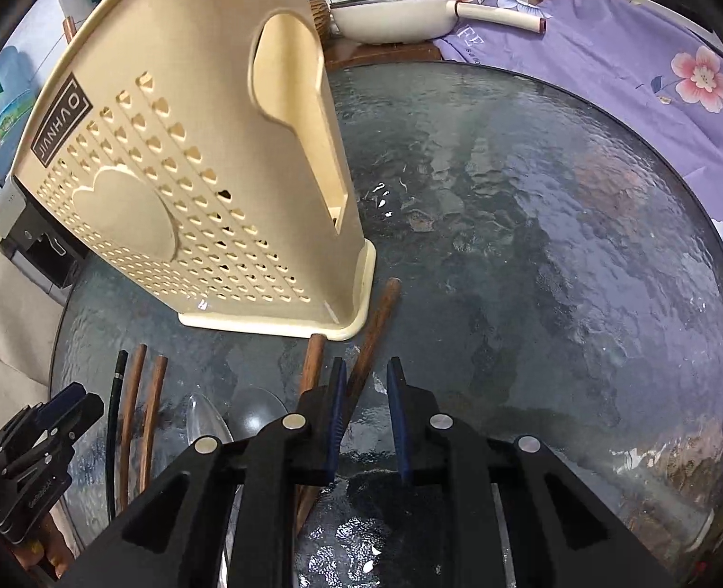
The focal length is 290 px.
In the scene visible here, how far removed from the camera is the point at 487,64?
0.390 meters

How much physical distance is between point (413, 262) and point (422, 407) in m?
0.095

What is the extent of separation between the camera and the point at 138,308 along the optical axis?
0.655ft

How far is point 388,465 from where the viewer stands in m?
0.112

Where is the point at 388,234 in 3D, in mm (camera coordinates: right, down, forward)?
(17, -36, 177)

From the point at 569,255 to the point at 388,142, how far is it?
0.176 m

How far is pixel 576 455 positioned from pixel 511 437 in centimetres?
3.7

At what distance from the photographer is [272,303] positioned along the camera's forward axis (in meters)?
0.125

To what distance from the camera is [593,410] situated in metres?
0.099

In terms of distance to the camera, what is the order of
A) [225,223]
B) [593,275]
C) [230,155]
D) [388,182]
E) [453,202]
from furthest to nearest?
[388,182] > [453,202] > [593,275] > [225,223] > [230,155]

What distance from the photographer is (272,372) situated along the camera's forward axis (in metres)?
0.146

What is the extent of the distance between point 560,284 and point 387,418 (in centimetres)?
11.7

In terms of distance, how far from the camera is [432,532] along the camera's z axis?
9.1cm

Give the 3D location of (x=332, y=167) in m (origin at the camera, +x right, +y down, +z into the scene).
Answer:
(-0.012, -0.050, 0.107)

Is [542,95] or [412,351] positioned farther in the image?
[542,95]

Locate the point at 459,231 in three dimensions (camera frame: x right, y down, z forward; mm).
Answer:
(60, -37, 167)

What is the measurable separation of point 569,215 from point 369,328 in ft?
0.508

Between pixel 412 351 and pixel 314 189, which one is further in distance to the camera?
pixel 412 351

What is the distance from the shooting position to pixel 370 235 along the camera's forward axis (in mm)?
180

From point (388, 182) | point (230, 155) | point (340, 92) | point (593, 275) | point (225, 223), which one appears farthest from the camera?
point (340, 92)

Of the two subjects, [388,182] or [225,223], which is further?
[388,182]

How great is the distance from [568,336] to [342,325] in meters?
0.117

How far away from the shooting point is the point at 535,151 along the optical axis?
0.639 feet
